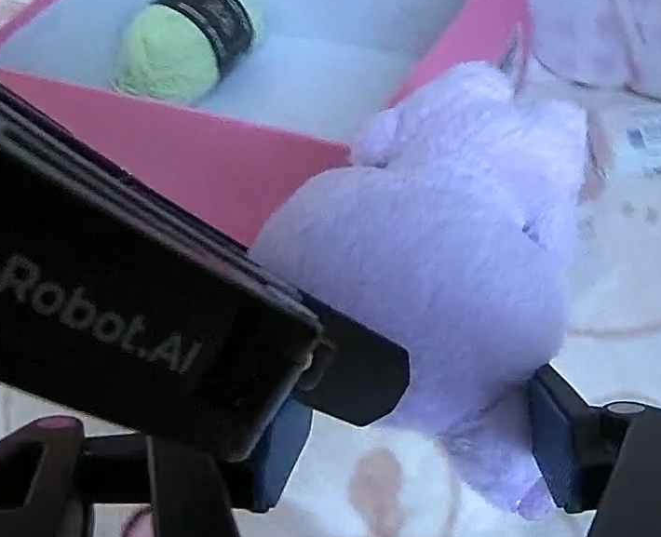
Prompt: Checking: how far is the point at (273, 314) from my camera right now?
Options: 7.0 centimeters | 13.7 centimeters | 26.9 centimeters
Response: 7.0 centimeters

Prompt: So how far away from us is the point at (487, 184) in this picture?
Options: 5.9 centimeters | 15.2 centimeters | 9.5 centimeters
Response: 15.2 centimeters

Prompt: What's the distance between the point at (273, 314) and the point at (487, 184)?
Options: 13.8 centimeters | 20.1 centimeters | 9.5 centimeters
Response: 9.5 centimeters

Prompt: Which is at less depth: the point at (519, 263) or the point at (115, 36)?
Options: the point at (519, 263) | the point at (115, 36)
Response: the point at (519, 263)

